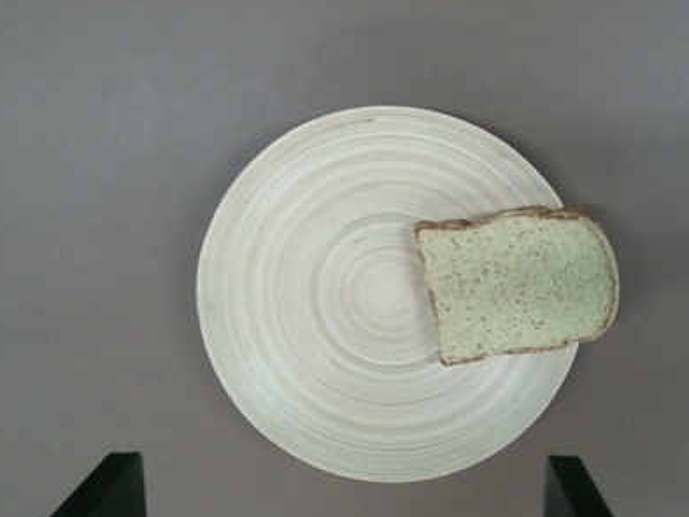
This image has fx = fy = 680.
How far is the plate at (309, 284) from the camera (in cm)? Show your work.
Real size: about 30.2 cm
Edge pixels: (363, 109), (403, 481)
Size in pixels = sqrt((403 - 363)^2 + (481 - 109)^2) = 374 px
Depth = focal length * real size / size in pixels = 680 * 30.2 / 374 = 54.9 cm
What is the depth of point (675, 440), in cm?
58.7
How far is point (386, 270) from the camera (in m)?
0.56
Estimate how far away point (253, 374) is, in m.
0.55
